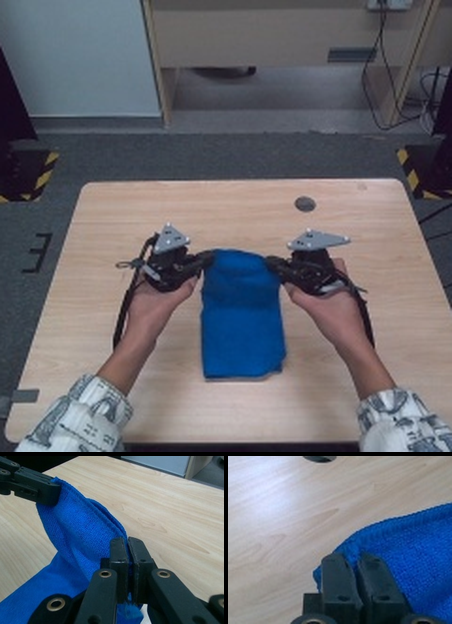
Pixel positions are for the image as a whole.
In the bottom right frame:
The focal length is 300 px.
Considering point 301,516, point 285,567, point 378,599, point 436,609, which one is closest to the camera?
point 378,599

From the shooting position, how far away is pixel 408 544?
11.7cm

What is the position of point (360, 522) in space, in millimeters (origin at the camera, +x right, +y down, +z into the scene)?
(21, -18, 322)

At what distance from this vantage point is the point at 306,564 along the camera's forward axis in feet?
0.870

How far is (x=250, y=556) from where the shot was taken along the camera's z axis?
0.858ft

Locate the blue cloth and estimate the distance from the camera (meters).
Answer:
(448, 556), 0.126 meters

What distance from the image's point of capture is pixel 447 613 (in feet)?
0.471

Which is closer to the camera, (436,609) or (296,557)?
(436,609)

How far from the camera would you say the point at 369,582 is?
0.084 meters

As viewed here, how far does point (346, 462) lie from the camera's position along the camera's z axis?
16.05 inches

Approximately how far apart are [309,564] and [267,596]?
0.049 meters

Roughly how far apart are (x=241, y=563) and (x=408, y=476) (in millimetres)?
252

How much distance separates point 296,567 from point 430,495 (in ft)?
0.674

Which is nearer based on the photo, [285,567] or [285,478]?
[285,567]

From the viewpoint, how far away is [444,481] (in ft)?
1.346

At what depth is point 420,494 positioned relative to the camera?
37.9 centimetres

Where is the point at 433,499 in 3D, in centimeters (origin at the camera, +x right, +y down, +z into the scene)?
(11.1, -4.8, 37.5)

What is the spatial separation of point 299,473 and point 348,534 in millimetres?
116
